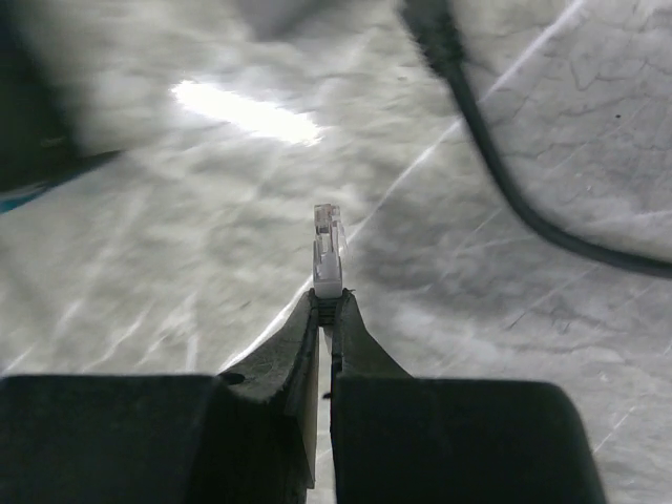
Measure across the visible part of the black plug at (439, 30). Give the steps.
Actual size ~ 1.2 cm
Edge pixels: (417, 43), (455, 22)
Size in pixels = sqrt((455 - 417)**2 + (43 - 22)**2) = 43 px
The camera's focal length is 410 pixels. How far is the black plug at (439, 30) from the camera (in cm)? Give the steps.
Depth = focal length * actual size / size in pixels = 410 * 1.2 / 43 = 11.4 cm
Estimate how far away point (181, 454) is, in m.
0.03
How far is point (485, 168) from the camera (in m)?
0.14
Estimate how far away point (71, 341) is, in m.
0.23
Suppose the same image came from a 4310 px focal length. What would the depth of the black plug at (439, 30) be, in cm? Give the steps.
Depth = focal length * actual size / size in pixels = 4310 * 1.2 / 43 = 120.3 cm
